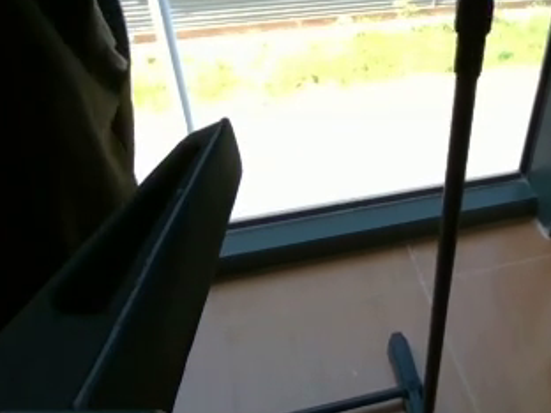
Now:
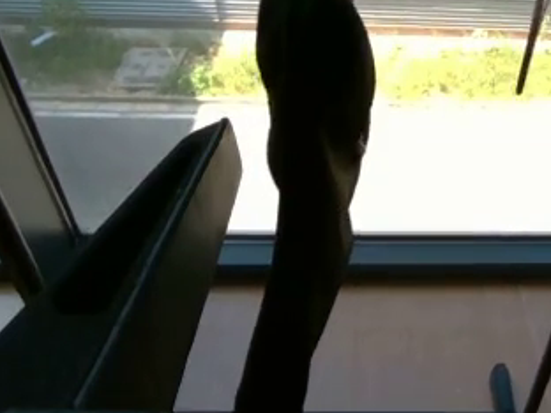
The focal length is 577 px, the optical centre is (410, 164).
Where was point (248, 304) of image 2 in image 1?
hidden
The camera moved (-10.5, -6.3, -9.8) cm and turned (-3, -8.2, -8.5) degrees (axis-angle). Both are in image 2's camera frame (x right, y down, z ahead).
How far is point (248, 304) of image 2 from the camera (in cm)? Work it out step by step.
Same point in image 1: hidden, so can't triangulate
Depth ~ 135.4 cm
